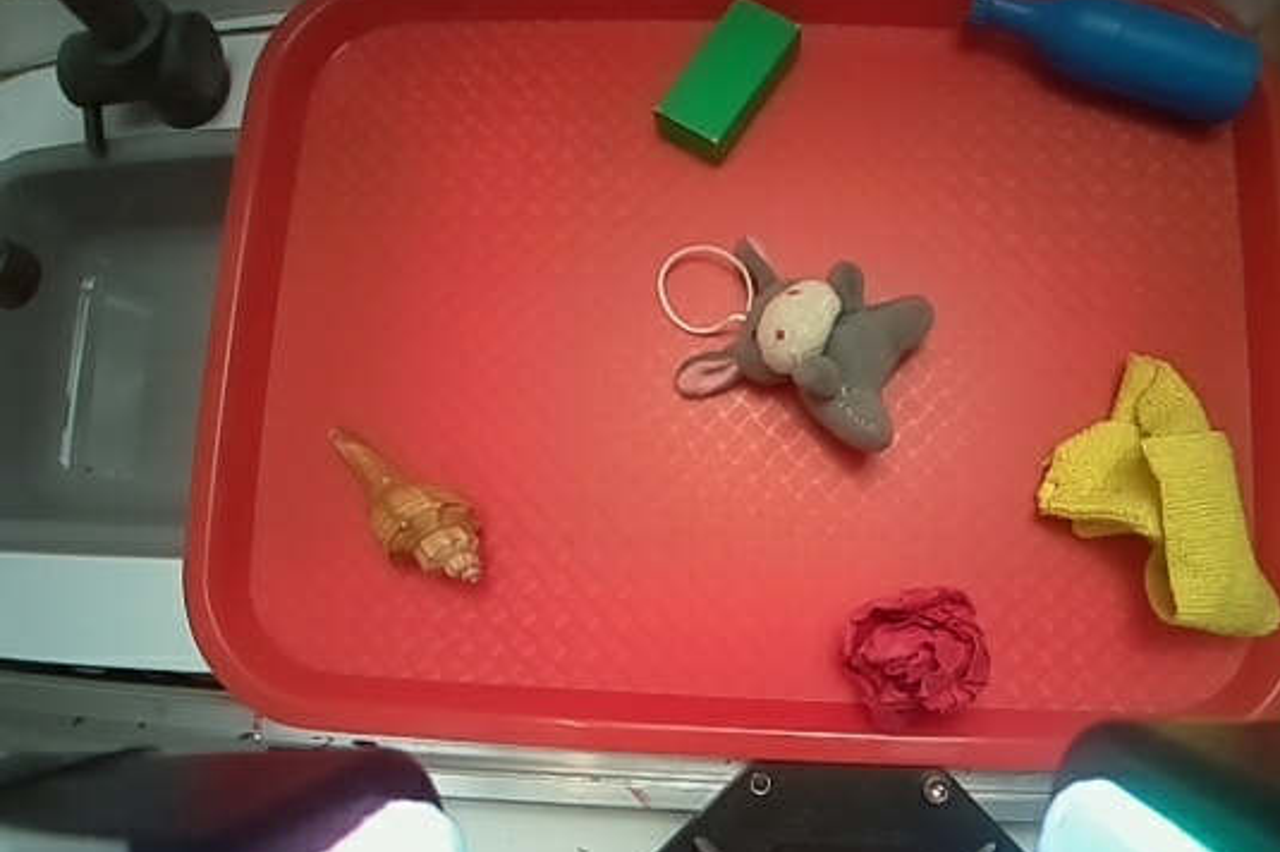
the crumpled red ball width (real) ... 4.5 cm
depth at the rumpled bright yellow cloth ... 25.0 cm
estimated 3D distance, the broad red plastic tray located at [479, 625] to the crumpled red ball located at [917, 654] ... 15.5 cm
